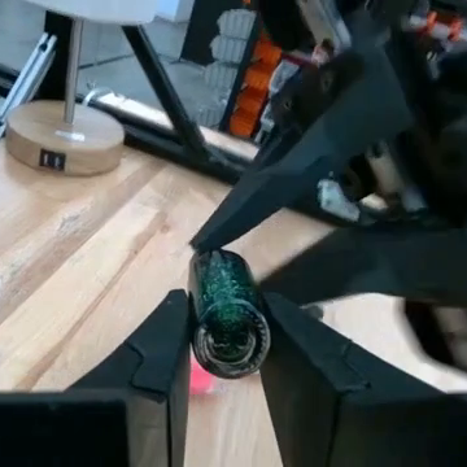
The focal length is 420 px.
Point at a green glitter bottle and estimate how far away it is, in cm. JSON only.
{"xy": [231, 343], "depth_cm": 8.9}
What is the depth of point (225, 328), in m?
0.089
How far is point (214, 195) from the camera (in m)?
0.533
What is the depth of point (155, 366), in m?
0.065
